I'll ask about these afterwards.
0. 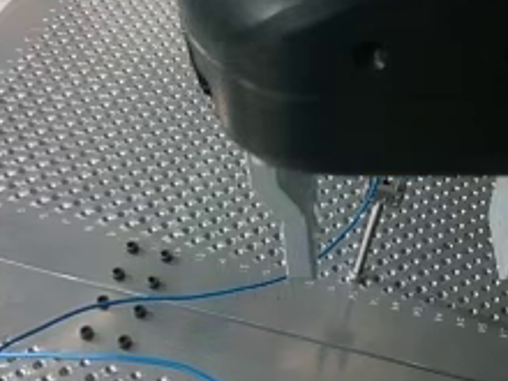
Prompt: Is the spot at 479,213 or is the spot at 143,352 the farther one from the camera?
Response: Of the spot at 479,213 and the spot at 143,352, the more distant from the viewpoint is the spot at 479,213.

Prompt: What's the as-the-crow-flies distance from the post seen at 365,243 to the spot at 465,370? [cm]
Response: The vector from the post seen at 365,243 to the spot at 465,370 has a length of 13.7 cm.

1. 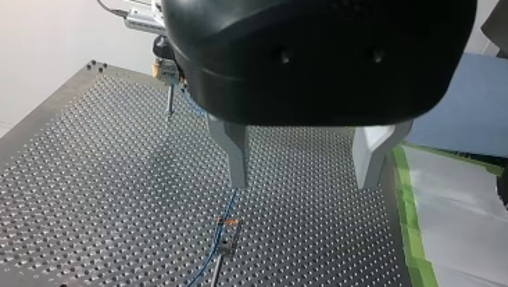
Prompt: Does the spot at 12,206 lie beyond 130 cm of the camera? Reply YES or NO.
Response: NO

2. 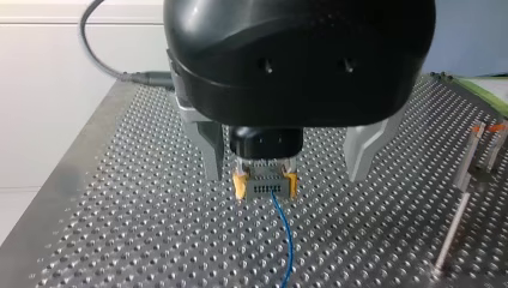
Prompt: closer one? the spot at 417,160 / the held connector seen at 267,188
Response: Of the spot at 417,160 and the held connector seen at 267,188, the one in front from the camera's view is the held connector seen at 267,188.

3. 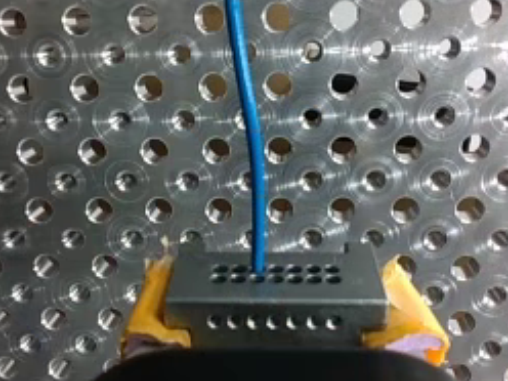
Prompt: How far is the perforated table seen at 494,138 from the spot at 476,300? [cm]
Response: The straight-line distance between the perforated table seen at 494,138 and the spot at 476,300 is 5.5 cm.

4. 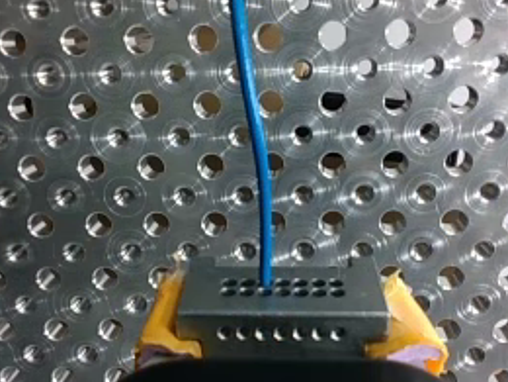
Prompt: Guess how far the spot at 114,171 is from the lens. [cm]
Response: In camera coordinates, the spot at 114,171 has a depth of 19.8 cm.

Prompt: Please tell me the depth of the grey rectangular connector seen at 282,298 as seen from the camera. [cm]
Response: The distance between the camera and the grey rectangular connector seen at 282,298 comes out to 11.5 cm.

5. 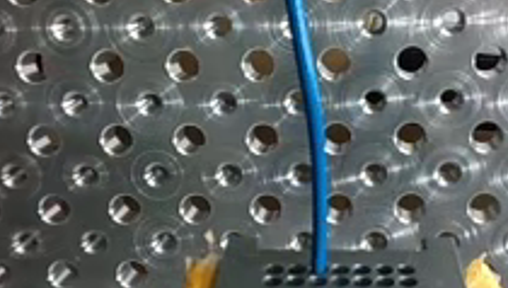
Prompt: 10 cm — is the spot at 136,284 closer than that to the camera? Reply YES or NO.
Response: NO

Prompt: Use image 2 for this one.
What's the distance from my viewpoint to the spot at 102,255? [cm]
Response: From the lens, the spot at 102,255 is about 37.9 cm away.

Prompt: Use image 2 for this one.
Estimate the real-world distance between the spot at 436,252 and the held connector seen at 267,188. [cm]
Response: Measured in 3D, the distance from the spot at 436,252 to the held connector seen at 267,188 is 19.8 cm.

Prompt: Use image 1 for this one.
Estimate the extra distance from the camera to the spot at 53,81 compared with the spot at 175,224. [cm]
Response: The additional distance from the camera to the spot at 53,81, beyond the spot at 175,224, is 99.5 cm.

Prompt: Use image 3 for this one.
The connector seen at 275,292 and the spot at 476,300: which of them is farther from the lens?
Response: Seen from the camera, of the connector seen at 275,292 and the spot at 476,300 the further one is the spot at 476,300.

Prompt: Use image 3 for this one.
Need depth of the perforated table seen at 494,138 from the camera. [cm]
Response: The camera depth at the perforated table seen at 494,138 is 18.8 cm.

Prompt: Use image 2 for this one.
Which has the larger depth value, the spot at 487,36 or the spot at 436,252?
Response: When the spot at 487,36 and the spot at 436,252 are compared by camera distance, the farther is the spot at 487,36.

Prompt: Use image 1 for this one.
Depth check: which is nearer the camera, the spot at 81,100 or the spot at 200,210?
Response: Between the spot at 81,100 and the spot at 200,210, the one more in the foreground is the spot at 200,210.

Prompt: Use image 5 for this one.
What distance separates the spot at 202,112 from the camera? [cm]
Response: The camera depth at the spot at 202,112 is 19.9 cm.

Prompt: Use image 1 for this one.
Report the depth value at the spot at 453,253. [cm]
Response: Along the camera's viewing axis, the spot at 453,253 is 81.0 cm out.

